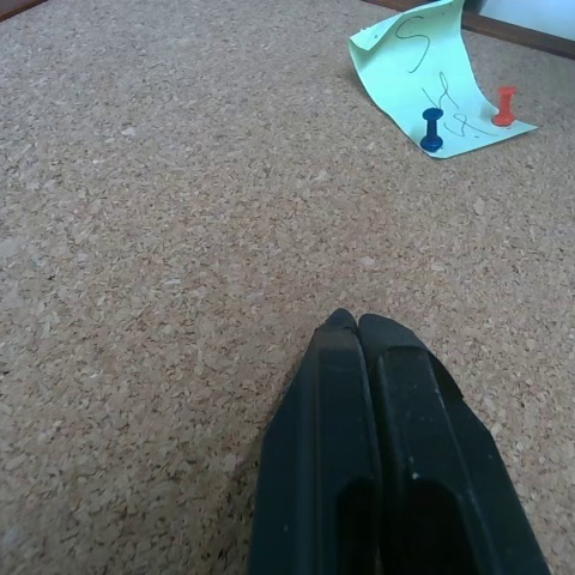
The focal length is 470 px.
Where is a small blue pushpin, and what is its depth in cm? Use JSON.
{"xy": [431, 143], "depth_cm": 15.9}
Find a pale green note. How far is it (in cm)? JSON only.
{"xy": [410, 56], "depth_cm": 18.8}
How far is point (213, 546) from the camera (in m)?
0.077
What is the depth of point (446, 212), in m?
0.140
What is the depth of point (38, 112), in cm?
14.4
